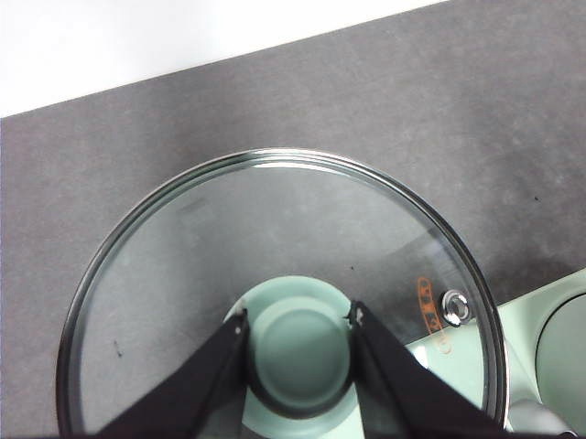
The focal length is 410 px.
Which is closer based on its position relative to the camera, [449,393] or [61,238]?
[449,393]

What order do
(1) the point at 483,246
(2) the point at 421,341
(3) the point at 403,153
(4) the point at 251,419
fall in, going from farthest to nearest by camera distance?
(3) the point at 403,153
(1) the point at 483,246
(2) the point at 421,341
(4) the point at 251,419

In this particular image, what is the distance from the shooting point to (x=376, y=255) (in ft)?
1.408

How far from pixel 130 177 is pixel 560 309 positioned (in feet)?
1.406

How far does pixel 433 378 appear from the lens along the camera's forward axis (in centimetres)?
8.1

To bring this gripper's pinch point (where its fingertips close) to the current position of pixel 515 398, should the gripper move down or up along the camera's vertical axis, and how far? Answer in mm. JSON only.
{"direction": "down", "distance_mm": 103}

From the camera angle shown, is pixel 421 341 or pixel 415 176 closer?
pixel 421 341

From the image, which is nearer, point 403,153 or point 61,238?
point 61,238

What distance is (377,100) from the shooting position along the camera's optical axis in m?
0.499

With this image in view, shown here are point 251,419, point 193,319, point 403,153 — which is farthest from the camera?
point 403,153

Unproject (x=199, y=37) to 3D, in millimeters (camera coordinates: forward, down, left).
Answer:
(463, -202, 112)

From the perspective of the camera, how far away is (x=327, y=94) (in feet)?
1.633

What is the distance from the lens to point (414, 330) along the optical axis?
0.567 feet

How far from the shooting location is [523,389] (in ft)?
1.047

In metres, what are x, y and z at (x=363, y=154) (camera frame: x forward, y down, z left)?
(0.471, -0.075, -0.072)

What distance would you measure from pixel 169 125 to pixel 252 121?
0.092 metres

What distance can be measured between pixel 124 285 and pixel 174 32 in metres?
0.268

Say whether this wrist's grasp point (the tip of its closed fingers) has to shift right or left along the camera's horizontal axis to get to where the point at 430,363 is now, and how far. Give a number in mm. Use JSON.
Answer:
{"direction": "right", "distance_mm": 52}

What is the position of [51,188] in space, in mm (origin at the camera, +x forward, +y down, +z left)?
(432, -32, 256)

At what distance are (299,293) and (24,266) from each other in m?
0.389

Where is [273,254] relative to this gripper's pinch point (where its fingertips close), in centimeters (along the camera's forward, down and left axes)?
(30.3, 0.6, 2.8)

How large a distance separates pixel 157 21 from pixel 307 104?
17.9 centimetres

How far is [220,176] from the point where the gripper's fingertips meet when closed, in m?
0.072

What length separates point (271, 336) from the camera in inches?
4.20

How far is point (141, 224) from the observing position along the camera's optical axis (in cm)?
15.9

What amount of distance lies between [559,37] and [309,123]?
366mm

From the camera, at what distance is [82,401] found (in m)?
0.143
